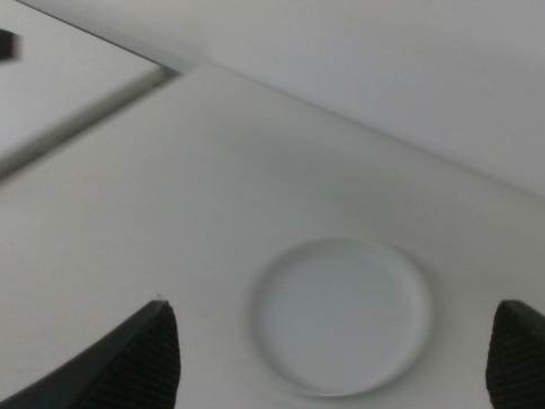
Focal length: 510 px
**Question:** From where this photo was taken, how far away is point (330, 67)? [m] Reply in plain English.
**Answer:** Measured from the camera, point (330, 67) is 0.742 metres away.

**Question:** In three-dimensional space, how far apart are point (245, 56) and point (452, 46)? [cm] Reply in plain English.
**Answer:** distance from point (245, 56) to point (452, 46) is roughly 37.6 centimetres

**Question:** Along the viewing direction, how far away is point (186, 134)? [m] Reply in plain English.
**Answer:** Along the camera's viewing axis, point (186, 134) is 0.771 metres out.

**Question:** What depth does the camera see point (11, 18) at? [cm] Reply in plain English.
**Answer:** Point (11, 18) is at a depth of 106.5 centimetres.

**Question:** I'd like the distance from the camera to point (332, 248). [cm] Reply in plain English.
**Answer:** In camera coordinates, point (332, 248) has a depth of 59.3 centimetres.

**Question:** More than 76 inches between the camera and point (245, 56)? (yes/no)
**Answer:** no

